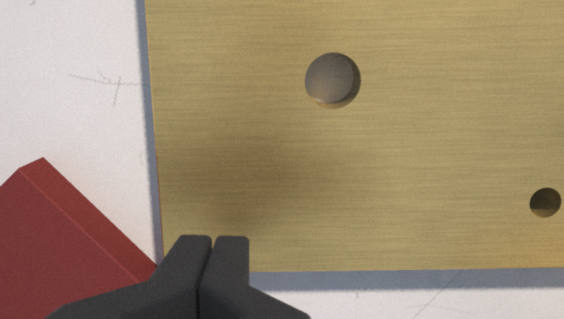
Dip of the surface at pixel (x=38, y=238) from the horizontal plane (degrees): 0°
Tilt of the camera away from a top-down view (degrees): 13°
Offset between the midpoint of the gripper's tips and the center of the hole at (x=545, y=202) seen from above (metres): 0.102 metres
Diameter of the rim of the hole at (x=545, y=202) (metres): 0.010 metres
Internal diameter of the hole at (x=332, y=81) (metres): 0.017 metres
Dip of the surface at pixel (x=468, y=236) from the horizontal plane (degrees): 0°
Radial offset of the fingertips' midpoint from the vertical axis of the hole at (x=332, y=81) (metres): 0.059 metres
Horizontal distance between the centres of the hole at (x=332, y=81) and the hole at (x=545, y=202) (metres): 0.078 metres
